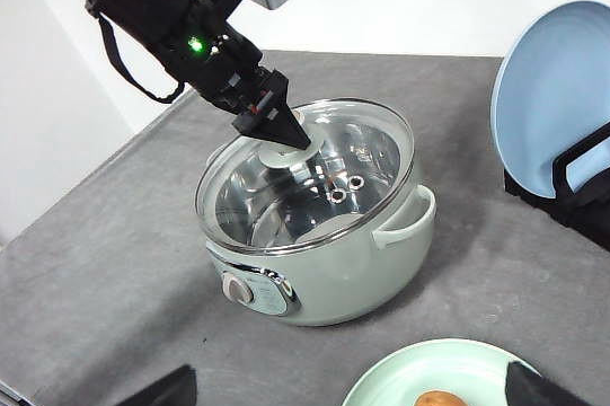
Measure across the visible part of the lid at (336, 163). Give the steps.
Real size ≈ 23.4 cm
Edges: (203, 228), (409, 128)
Size in the image = √((409 - 203)² + (228 - 128)²) = 229 px
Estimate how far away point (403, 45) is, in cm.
92.3
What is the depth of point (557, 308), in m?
0.502
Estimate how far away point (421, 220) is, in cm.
46.4
